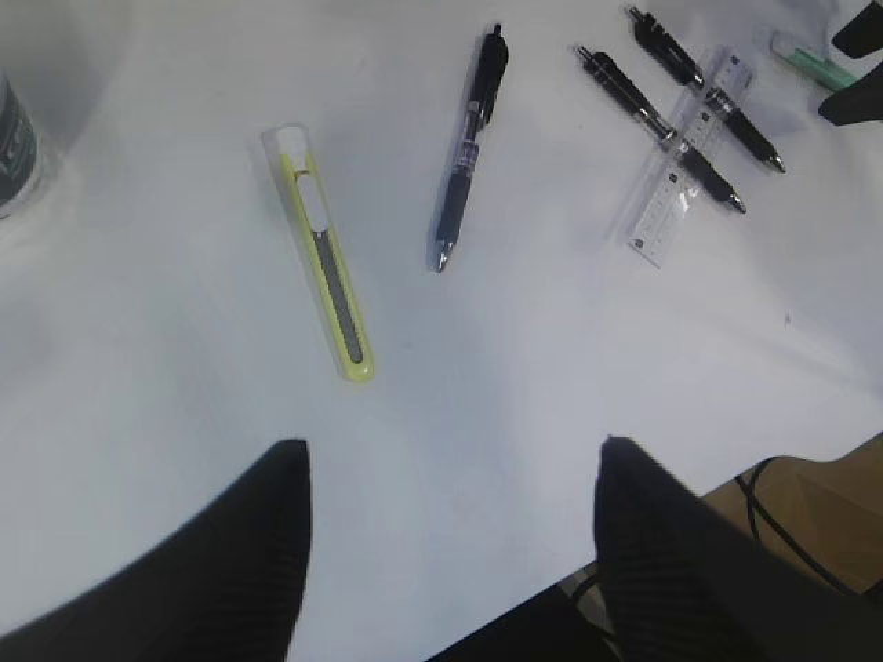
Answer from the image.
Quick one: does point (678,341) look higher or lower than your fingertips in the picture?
higher
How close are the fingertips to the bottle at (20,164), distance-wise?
22.4 centimetres
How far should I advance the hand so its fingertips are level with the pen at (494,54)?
30.2 centimetres
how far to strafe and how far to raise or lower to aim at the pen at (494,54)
right 2.4 centimetres and up 6.8 centimetres
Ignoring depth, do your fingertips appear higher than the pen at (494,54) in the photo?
no
